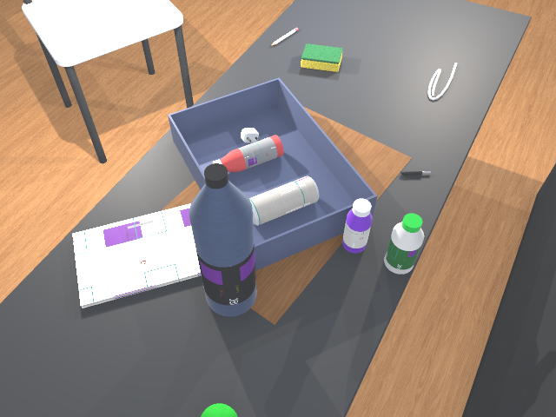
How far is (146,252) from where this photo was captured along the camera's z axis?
0.95 metres

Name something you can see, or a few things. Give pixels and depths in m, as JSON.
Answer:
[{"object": "can", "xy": [283, 200], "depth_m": 0.975}, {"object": "sponge", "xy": [321, 57], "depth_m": 1.281}, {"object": "bottle", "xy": [224, 243], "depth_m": 0.716}]

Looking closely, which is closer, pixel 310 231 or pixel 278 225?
pixel 310 231

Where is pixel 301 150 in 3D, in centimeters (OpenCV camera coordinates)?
(4.8, -12.2, 112.2)

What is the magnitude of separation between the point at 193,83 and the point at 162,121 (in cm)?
25.2

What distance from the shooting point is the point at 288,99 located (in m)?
1.14

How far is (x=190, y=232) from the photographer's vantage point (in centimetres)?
97.9

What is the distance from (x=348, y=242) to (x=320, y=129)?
0.25m

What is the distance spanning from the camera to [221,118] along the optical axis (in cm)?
116.0

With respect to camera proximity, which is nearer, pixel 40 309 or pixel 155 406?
pixel 155 406

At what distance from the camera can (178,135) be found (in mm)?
1060

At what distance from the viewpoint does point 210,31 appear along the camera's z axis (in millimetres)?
2463

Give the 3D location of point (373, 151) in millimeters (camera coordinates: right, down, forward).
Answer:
(202, -120, 1125)

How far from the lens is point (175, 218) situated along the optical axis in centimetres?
99.9

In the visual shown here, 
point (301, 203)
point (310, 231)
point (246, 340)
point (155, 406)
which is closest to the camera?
point (155, 406)

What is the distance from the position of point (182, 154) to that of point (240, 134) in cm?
13.8

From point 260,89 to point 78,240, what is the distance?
1.631 ft

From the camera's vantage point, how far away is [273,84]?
3.809 feet
